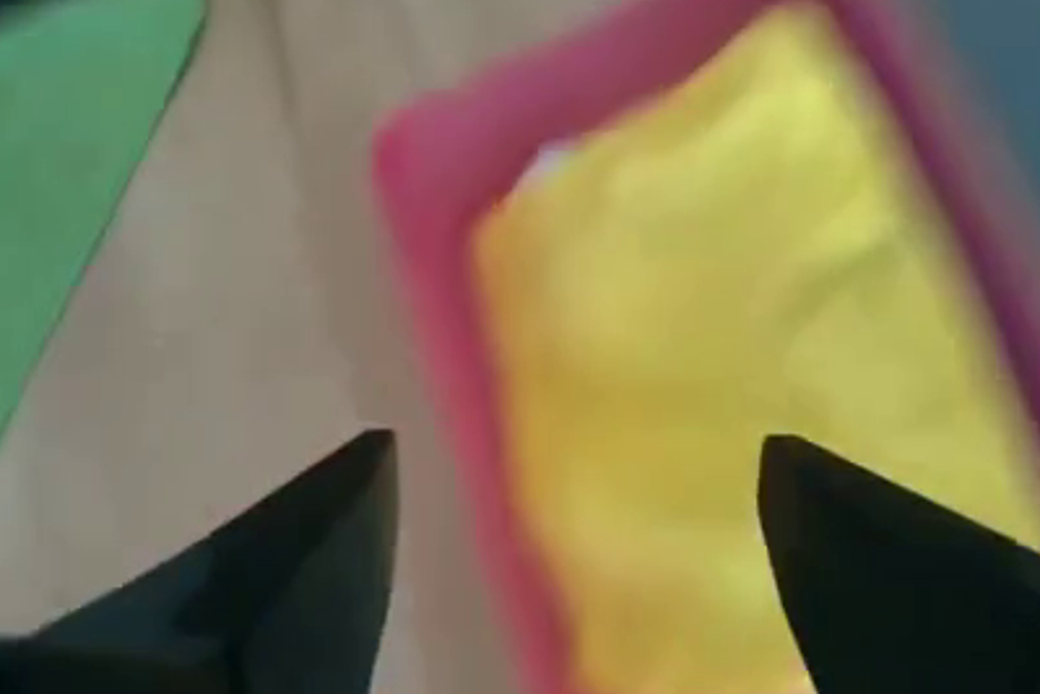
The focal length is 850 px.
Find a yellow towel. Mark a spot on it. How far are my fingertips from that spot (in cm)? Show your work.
Where the fingertips would meet: pixel (578, 489), depth ≈ 10.9 cm
Yellow towel: pixel (724, 287), depth ≈ 28.0 cm
Ahead = object depth - fingertip depth = 28.0 - 10.9 = 17.1 cm
Right of the fingertips ≈ 6.5 cm
Down from the fingertips ≈ -3.8 cm
Total distance = √(ahead² + right² + down²) = √(17.1² + 6.5² + (-3.8)²) = 18.7 cm
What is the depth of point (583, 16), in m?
0.391
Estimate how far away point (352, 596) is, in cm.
9.1
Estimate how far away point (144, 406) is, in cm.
41.9
